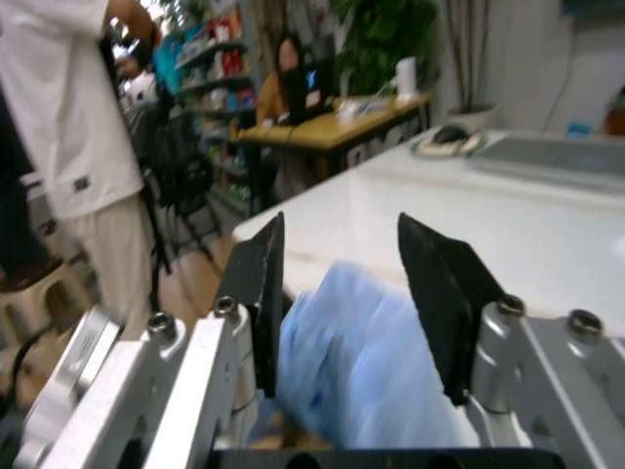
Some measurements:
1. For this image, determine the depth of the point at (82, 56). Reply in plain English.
The point at (82, 56) has a depth from the camera of 102.3 cm.
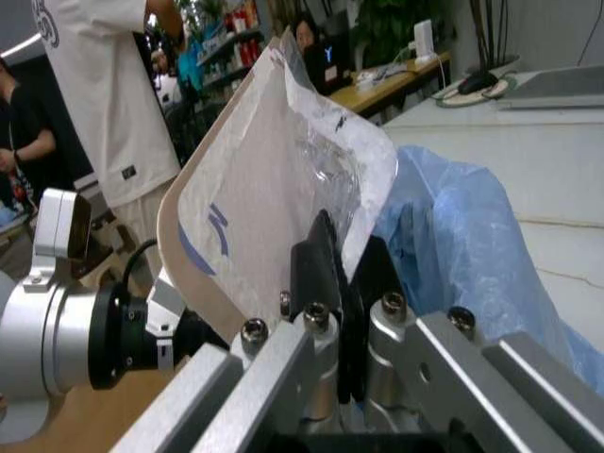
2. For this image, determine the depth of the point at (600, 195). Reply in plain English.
The point at (600, 195) has a depth from the camera of 40.8 cm.
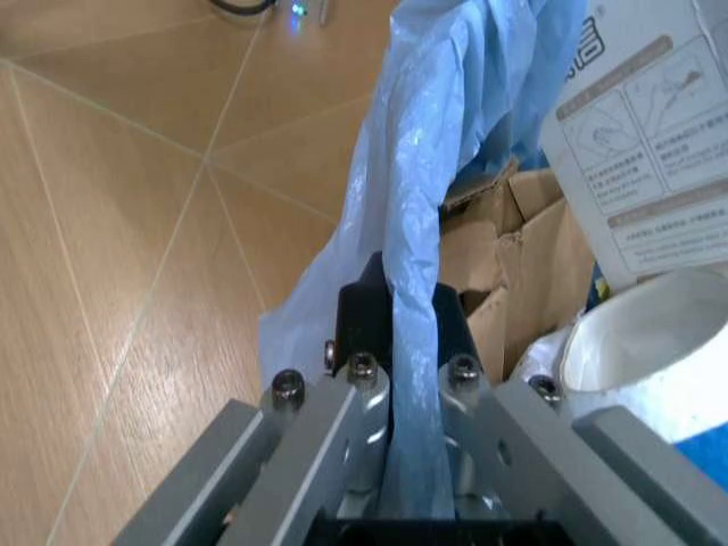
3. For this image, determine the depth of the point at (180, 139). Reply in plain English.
The point at (180, 139) has a depth from the camera of 40.8 cm.
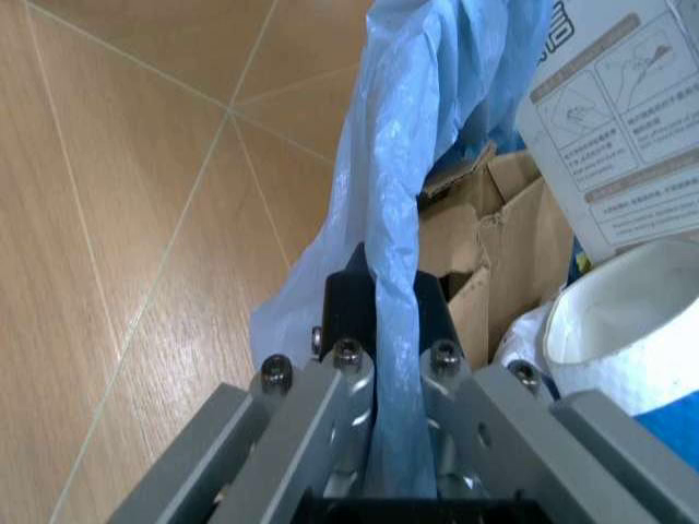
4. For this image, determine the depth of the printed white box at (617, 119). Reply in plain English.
The printed white box at (617, 119) has a depth from the camera of 11.7 cm.
